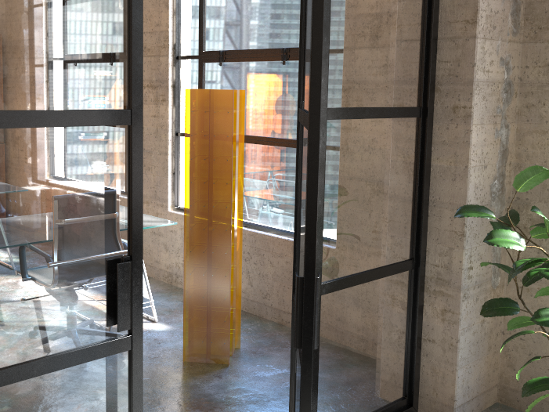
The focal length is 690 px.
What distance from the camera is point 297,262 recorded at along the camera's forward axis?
9.00ft

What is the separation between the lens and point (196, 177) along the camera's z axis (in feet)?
13.3

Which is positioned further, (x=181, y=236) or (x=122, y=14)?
(x=181, y=236)

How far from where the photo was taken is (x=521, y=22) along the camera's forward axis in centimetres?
350

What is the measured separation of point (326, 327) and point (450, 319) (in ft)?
2.45

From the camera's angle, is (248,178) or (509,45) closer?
(509,45)

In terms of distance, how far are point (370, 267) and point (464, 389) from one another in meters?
0.86

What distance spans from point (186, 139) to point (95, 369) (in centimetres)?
198

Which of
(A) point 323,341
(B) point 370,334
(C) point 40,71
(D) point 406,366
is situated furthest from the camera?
(D) point 406,366

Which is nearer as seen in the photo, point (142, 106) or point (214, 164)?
point (142, 106)

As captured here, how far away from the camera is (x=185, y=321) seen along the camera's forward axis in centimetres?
419

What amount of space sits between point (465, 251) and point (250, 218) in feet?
6.88

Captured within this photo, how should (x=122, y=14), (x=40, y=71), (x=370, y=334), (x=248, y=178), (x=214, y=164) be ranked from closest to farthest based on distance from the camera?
(x=40, y=71), (x=122, y=14), (x=370, y=334), (x=214, y=164), (x=248, y=178)

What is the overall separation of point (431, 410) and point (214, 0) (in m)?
3.30

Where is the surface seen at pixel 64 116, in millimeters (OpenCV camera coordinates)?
(-628, -268, 2043)

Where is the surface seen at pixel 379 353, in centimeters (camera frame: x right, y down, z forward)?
(50, 71, 342)

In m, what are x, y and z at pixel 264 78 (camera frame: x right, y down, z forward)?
(-0.07, -0.91, 4.93)

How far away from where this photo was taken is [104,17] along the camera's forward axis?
210 centimetres

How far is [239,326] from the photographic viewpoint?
4.46m

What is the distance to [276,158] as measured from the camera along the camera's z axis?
4.93 metres

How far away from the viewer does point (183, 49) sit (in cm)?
553

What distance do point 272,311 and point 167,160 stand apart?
1.58m

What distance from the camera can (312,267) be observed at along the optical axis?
208 cm
